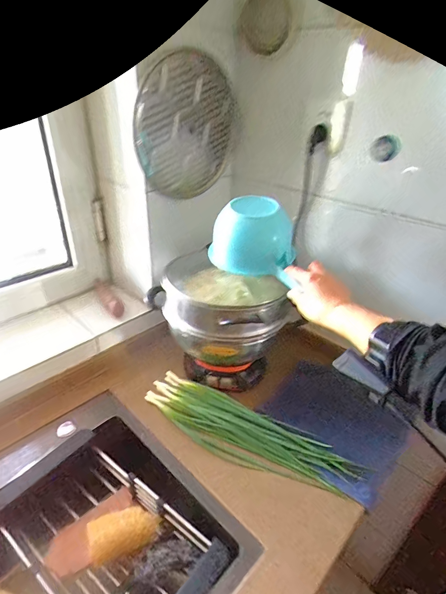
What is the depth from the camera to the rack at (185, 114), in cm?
73.7
